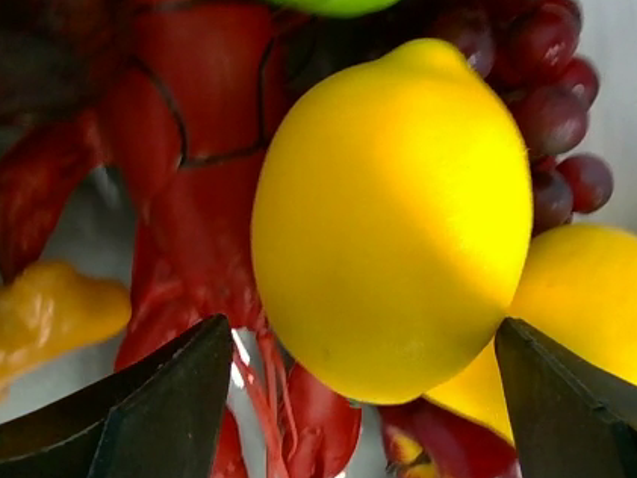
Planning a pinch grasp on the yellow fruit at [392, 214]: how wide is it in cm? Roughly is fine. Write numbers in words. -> Seven centimetres
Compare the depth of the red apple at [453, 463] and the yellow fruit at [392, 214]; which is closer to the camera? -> The yellow fruit
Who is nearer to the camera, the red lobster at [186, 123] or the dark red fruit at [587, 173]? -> The red lobster
